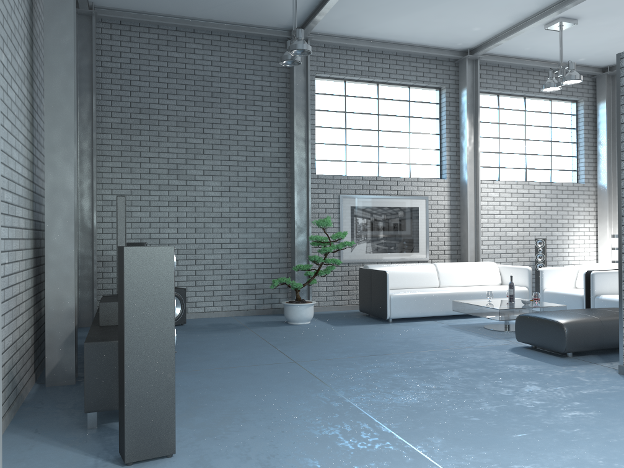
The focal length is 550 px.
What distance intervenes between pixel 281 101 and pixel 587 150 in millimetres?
5590

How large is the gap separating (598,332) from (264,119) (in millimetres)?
5019

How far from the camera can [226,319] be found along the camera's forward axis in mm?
7375

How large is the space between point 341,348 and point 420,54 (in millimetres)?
5121

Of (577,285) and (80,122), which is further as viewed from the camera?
(577,285)

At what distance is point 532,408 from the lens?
135 inches

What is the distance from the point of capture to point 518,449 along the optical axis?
2.77 m

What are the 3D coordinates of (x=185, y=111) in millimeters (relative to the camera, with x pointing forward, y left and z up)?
(7441, 1709, 1655)

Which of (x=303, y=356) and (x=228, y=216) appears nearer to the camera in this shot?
(x=303, y=356)

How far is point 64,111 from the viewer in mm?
4097

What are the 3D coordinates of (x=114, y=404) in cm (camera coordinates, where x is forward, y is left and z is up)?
(315, 113, -98)

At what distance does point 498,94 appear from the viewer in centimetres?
926

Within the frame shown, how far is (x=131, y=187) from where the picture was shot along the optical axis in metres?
7.21

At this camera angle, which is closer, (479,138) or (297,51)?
(297,51)

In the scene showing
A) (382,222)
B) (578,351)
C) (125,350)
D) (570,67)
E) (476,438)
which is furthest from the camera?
(382,222)

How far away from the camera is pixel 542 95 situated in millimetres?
9437

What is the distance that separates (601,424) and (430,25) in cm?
597

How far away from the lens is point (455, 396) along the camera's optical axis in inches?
146

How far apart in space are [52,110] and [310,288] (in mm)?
4404

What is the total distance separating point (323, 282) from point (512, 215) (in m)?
3.51

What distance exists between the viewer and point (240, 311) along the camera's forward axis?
7.65 metres

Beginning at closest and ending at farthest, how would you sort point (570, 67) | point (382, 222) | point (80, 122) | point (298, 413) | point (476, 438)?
point (476, 438) < point (298, 413) < point (80, 122) < point (570, 67) < point (382, 222)

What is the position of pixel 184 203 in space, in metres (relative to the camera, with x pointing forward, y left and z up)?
(7.42, 1.72, 0.41)
